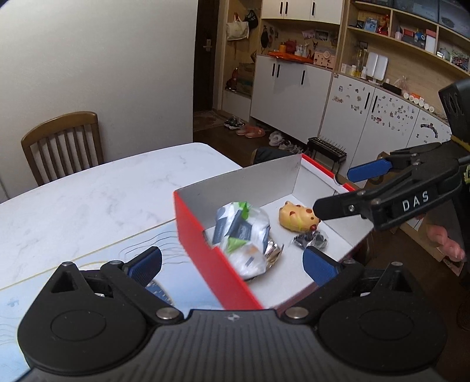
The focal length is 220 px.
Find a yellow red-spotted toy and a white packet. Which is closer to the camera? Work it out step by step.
Yellow red-spotted toy: pixel (297, 219), depth ≈ 38.1 cm
White packet: pixel (240, 231), depth ≈ 30.3 cm
Comparison: 30.3 < 38.1
Closer: white packet
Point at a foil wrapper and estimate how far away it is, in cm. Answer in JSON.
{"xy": [273, 252], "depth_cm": 32.3}
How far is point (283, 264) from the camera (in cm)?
35.0
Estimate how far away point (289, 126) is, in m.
2.212
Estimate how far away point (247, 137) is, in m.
2.553
